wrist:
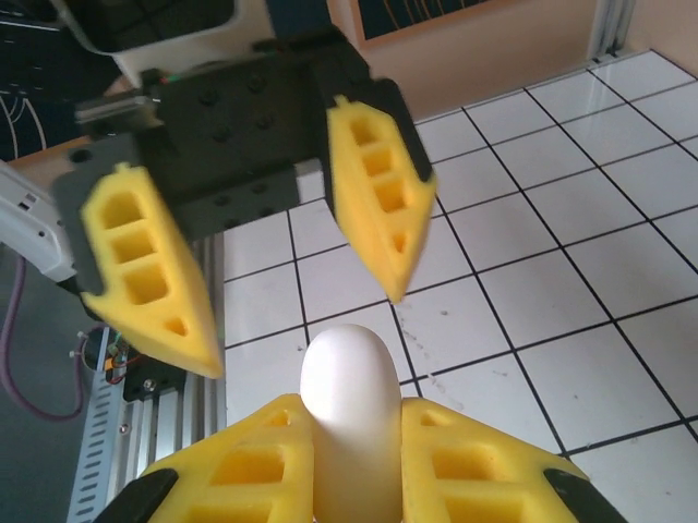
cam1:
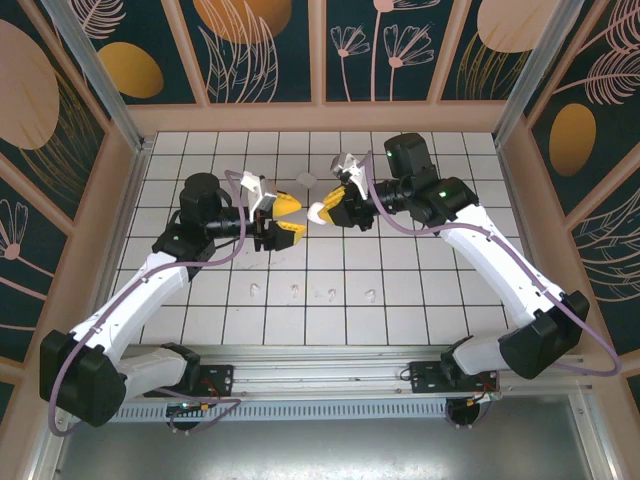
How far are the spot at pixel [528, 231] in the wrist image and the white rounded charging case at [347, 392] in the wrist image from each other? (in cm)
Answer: Approximately 47.4cm.
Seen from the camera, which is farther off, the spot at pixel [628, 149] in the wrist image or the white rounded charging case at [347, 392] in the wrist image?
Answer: The spot at pixel [628, 149] in the wrist image.
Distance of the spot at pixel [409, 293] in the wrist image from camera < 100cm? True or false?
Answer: True.
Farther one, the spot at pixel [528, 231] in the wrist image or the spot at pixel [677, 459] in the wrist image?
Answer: The spot at pixel [528, 231] in the wrist image.
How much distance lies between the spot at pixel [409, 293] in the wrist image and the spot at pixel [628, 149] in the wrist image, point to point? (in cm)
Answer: Approximately 34.4cm.
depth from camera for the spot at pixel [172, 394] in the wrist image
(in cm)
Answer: Approximately 47.4cm.
